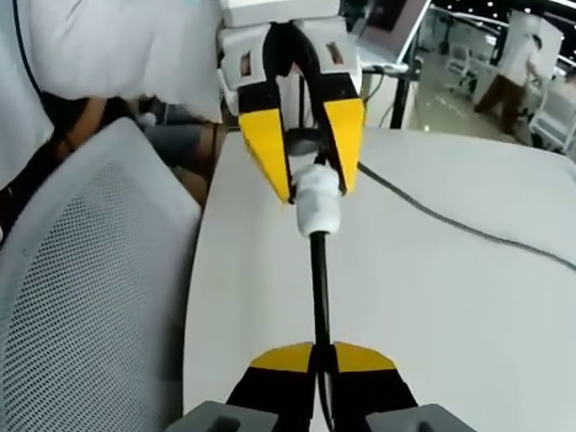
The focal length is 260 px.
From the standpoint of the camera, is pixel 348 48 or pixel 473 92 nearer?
pixel 348 48

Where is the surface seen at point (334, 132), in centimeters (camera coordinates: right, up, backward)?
(2.3, 4.3, -12.7)

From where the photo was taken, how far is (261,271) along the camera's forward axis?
273 millimetres

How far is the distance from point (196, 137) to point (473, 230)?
97.4 centimetres

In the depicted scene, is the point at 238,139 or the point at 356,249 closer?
the point at 356,249

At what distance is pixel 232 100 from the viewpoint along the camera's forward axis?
0.14 m

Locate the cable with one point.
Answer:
[318, 282]

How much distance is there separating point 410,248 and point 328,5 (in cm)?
26.9

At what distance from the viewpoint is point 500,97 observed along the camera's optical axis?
2.25 m

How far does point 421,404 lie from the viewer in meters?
0.16

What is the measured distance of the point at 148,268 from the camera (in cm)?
24.4

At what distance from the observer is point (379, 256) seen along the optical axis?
11.12 inches

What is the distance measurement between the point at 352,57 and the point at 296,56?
4.4 cm

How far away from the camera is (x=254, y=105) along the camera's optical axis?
130 mm

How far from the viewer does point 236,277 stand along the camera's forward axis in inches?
10.52

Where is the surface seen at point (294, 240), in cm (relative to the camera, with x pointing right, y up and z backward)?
(0.8, -2.9, -30.2)

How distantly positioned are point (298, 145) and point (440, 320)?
13.19 inches

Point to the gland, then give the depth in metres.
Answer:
[315,206], 0.111 metres

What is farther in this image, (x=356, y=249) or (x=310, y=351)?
(x=356, y=249)
